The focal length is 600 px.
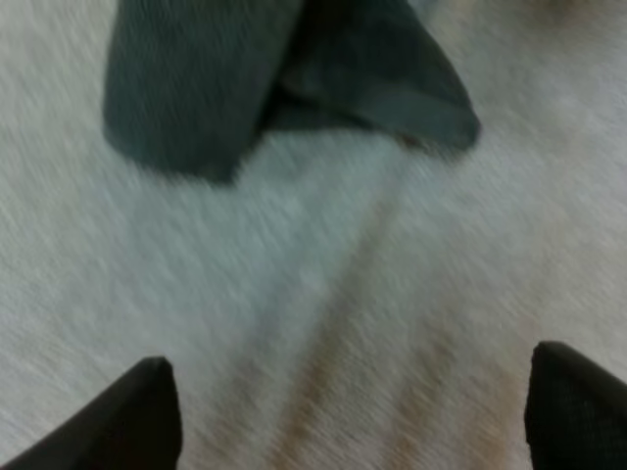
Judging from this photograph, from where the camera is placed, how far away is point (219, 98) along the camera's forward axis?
0.861 feet

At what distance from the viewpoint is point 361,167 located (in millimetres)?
275

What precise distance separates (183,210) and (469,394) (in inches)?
6.15

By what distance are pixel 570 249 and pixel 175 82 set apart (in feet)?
0.61

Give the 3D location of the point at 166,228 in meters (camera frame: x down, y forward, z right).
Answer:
(-0.008, 0.287, -0.077)

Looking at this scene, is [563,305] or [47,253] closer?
[563,305]

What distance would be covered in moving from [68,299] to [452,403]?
18.8cm

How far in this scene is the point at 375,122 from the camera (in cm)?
26.1

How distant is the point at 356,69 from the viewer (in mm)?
253

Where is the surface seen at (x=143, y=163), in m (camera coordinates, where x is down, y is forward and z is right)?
(-0.040, 0.288, -0.087)

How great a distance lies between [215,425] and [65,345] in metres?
0.08

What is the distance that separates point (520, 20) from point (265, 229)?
149mm

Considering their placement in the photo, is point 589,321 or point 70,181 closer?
point 589,321

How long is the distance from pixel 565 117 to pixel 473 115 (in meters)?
0.04

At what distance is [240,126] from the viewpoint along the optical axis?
0.27 meters

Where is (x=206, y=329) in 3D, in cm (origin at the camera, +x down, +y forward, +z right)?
(4.0, 28.0, -5.6)

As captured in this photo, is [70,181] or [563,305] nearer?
[563,305]

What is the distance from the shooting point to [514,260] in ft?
0.86

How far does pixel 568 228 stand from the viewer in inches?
10.25

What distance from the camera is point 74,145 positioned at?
0.977 ft

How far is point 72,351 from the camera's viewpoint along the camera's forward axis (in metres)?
0.29
